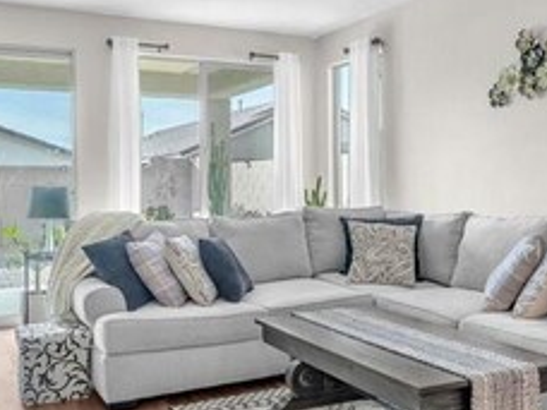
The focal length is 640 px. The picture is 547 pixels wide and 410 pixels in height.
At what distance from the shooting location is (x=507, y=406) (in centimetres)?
246

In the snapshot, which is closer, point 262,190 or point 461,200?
point 461,200

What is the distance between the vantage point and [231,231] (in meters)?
4.53

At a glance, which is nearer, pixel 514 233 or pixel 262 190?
pixel 514 233

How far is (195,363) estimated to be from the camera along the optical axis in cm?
357

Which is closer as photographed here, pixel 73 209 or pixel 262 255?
pixel 262 255

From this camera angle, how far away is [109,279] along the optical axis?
370 centimetres

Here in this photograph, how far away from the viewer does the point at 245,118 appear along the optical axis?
6.53m

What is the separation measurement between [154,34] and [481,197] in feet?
10.6

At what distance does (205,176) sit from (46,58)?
180 centimetres

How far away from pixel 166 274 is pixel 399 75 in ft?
9.84

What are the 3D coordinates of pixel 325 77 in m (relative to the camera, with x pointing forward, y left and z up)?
(6.64, -0.53, 1.33)

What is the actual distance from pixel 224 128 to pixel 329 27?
1.45m

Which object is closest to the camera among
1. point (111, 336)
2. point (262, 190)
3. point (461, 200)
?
point (111, 336)

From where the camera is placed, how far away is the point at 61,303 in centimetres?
399

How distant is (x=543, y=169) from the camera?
4.35 m

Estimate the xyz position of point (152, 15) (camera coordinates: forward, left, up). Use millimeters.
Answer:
(5743, 1100, 1723)

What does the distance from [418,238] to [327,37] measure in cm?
283

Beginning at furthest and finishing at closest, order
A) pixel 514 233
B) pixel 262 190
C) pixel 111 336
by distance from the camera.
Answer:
pixel 262 190 → pixel 514 233 → pixel 111 336

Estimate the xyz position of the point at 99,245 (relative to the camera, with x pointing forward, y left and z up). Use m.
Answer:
(3.80, 1.03, -0.23)

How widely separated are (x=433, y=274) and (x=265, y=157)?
2.58m

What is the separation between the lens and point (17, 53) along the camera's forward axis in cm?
543

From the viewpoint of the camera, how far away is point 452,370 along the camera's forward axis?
2.49 meters
